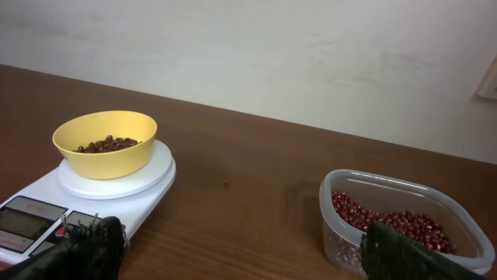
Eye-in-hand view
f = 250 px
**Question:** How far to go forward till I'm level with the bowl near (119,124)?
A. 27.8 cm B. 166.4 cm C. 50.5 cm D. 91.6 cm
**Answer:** A

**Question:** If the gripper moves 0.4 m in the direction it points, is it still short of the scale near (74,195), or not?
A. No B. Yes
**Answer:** A

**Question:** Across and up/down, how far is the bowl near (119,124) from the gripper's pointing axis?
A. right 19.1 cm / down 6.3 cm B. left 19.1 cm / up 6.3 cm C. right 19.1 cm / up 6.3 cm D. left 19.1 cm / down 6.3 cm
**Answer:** D

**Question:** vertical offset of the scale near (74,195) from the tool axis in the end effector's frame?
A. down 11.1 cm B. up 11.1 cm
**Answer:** A

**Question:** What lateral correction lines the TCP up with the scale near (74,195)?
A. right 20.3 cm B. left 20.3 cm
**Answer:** B

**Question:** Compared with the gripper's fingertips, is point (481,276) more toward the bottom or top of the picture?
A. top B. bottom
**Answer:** B

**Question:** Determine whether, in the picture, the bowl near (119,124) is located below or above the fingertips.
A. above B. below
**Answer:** A

